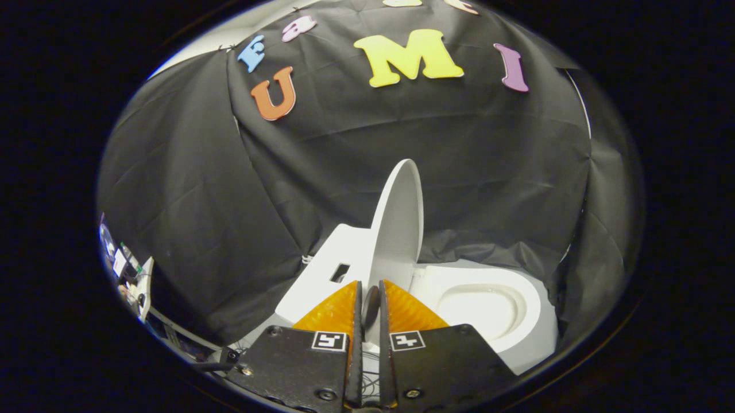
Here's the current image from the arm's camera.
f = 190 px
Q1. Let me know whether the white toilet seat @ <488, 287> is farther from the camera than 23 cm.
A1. Yes

